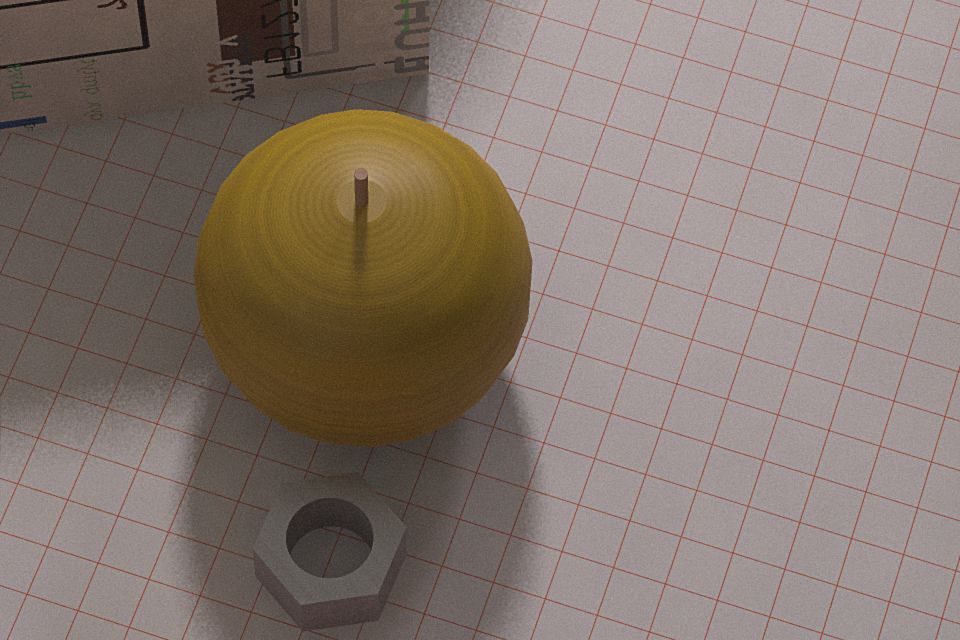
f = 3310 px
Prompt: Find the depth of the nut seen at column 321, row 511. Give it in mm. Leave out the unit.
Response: 639

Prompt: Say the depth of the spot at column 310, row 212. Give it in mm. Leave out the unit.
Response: 611

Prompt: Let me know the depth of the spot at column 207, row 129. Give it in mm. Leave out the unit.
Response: 687

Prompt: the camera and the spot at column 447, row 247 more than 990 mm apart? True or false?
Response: false

